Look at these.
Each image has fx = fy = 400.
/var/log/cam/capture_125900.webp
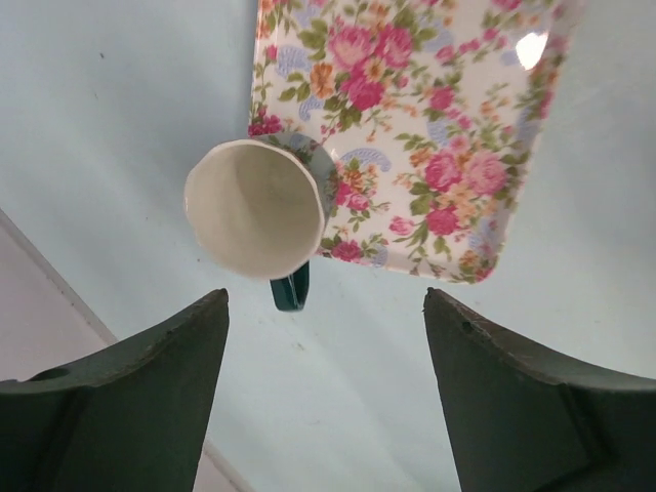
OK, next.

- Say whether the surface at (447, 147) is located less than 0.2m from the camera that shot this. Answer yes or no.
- no
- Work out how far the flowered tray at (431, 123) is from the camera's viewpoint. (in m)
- 0.303m or so.
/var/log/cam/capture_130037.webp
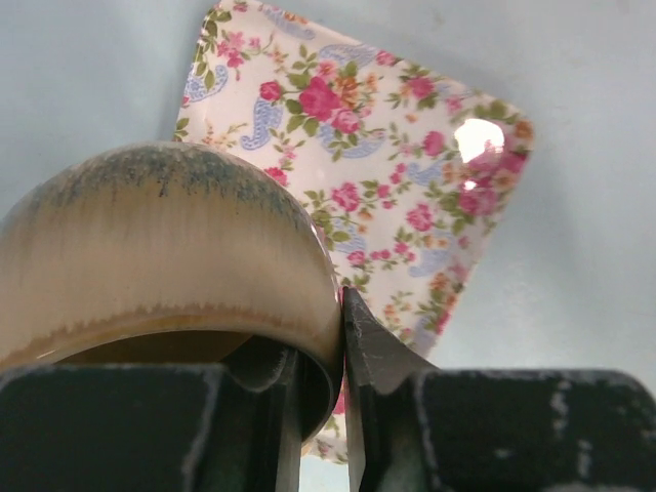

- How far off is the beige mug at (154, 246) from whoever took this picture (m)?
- Roughly 0.083m from the viewpoint.
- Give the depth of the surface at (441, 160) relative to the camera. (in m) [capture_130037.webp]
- Depth: 0.264m.
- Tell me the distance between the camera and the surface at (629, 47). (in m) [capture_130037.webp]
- 0.247m from the camera.
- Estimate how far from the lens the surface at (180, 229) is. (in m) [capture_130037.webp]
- 0.087m, roughly.
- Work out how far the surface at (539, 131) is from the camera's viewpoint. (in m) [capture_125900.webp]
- It's 0.282m away.
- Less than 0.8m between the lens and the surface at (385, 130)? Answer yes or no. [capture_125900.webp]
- yes
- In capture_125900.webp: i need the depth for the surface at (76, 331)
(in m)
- Close to 0.443m.
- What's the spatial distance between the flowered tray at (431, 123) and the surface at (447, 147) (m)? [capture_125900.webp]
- ~0.022m
